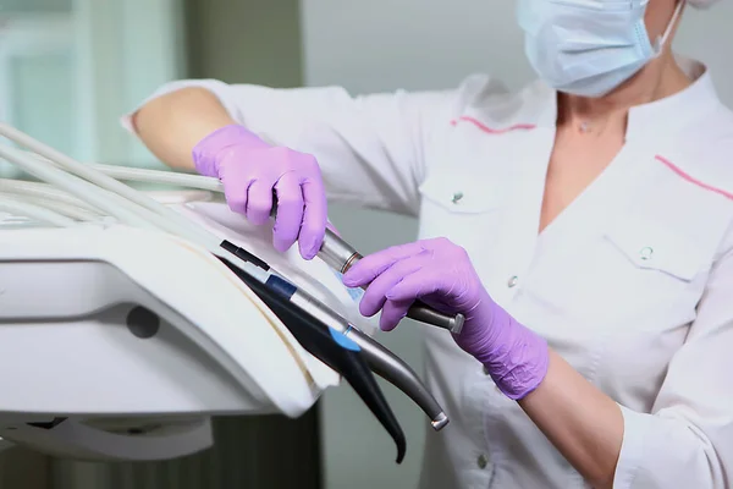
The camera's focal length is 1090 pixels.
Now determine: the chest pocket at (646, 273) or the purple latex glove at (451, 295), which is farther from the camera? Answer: The chest pocket.
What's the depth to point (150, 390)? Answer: About 589 mm.
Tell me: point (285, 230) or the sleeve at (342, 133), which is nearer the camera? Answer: Point (285, 230).
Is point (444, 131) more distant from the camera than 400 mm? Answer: Yes.
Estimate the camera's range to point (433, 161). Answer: About 988 mm.
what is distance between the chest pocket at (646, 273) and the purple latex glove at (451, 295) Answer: About 208 mm.
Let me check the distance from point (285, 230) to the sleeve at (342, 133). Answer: About 319 mm.
